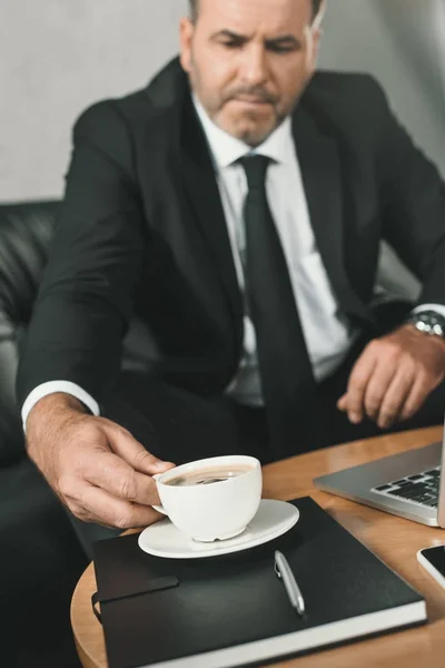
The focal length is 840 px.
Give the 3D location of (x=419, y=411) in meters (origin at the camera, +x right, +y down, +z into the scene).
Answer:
(0.35, 0.14, 1.49)

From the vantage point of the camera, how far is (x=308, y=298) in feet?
5.23

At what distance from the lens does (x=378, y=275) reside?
1.98 metres

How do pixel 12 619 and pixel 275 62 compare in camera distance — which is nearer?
pixel 12 619

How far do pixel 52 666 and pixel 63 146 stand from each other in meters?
1.05

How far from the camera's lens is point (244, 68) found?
143cm

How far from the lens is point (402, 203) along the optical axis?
167 centimetres

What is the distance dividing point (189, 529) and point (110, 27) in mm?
1365

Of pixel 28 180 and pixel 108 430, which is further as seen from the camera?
pixel 28 180

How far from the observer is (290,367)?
57.3 inches

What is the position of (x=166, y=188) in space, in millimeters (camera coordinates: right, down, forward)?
(-96, -247, 1429)

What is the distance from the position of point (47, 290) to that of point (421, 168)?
85 cm

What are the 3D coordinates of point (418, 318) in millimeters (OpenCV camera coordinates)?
(320, -24, 1365)

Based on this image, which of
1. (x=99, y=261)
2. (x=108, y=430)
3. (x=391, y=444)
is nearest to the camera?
(x=108, y=430)

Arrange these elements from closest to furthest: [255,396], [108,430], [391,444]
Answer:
[108,430], [391,444], [255,396]

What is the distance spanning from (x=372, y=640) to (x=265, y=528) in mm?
164

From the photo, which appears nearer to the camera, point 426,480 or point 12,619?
point 426,480

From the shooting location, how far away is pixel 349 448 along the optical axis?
1.07 meters

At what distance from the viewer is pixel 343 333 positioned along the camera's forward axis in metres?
1.60

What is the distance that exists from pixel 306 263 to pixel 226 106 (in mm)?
324

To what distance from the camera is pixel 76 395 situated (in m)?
1.05

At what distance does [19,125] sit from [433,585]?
1378mm

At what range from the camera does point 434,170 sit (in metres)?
1.72
